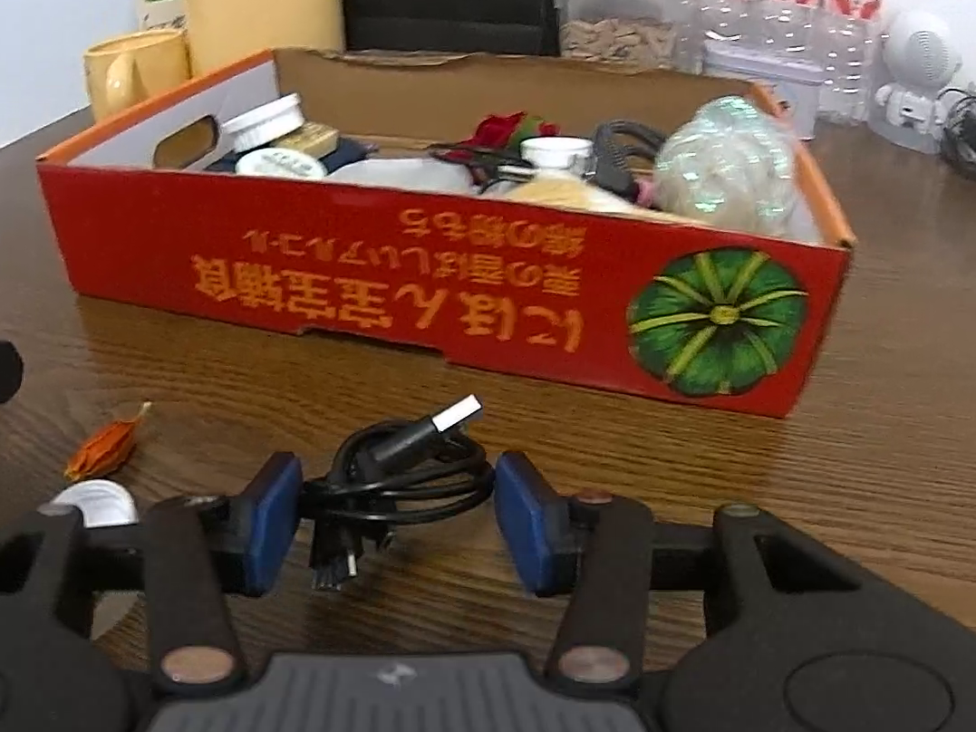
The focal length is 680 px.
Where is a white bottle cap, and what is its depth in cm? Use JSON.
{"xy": [279, 118], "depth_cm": 31.8}
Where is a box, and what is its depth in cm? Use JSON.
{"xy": [677, 310], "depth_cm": 20.3}
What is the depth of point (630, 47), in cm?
50.3
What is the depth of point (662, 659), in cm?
14.2
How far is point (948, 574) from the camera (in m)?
0.145
